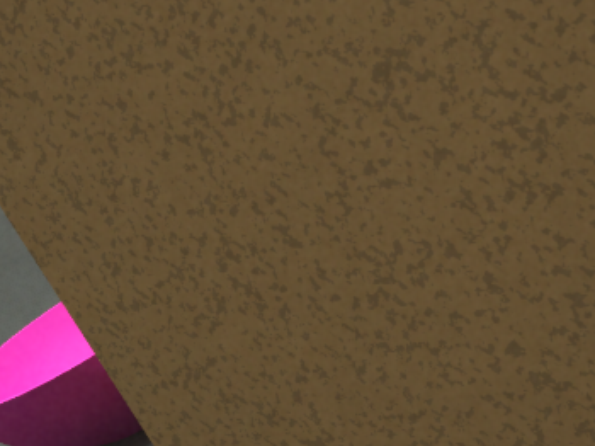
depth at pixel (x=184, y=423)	36.0 centimetres
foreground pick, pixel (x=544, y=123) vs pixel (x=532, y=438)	pixel (x=544, y=123)
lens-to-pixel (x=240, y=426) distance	34.7 centimetres
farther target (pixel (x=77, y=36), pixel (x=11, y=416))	pixel (x=11, y=416)
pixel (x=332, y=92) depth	26.6 centimetres
